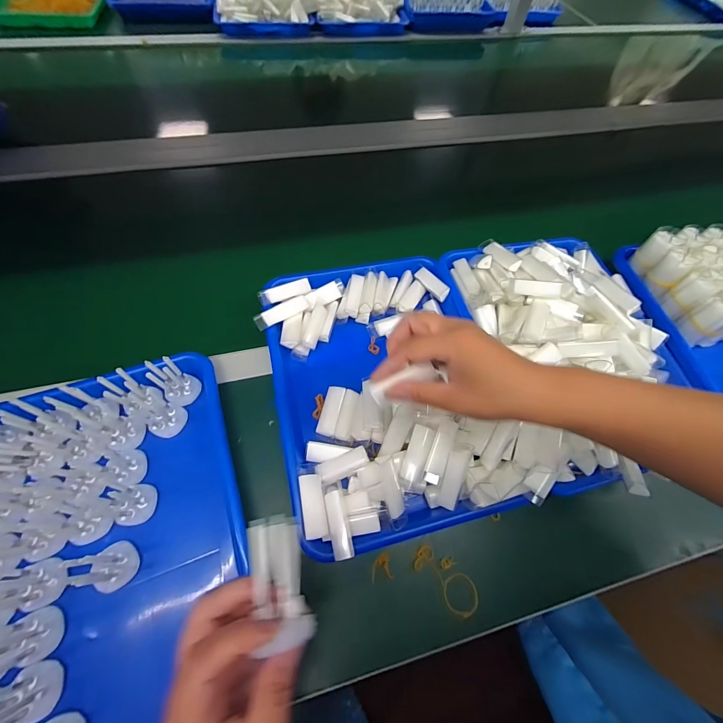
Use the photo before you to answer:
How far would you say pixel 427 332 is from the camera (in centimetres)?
25.8

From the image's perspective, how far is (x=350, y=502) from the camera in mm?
304

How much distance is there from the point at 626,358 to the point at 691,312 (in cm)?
13.5

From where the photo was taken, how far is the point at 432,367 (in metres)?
0.262

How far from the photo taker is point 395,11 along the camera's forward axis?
0.861 meters

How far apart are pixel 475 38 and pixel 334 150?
0.566 meters

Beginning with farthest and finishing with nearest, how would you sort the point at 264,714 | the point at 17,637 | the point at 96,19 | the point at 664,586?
the point at 96,19
the point at 664,586
the point at 17,637
the point at 264,714

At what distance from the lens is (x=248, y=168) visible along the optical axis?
1.059 m

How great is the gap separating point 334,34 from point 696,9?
1228 mm

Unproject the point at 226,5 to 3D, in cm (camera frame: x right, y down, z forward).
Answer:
(-32.7, -86.0, 78.7)

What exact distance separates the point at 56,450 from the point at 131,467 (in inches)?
2.82

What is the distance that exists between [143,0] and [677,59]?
89.23 inches

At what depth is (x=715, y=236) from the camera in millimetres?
428

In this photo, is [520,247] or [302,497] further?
[520,247]

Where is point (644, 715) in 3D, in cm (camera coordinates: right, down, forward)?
(17.2, 21.5, 19.7)

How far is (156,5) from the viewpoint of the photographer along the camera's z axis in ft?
2.564

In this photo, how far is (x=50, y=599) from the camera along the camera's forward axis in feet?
0.911

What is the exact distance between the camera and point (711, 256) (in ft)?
1.345

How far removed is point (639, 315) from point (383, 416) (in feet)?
1.232

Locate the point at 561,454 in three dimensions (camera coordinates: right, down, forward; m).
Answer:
(0.190, 0.088, 0.310)

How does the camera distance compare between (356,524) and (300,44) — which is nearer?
(356,524)

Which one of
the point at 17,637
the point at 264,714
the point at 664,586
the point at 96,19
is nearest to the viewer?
the point at 264,714

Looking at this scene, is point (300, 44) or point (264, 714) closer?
point (264, 714)
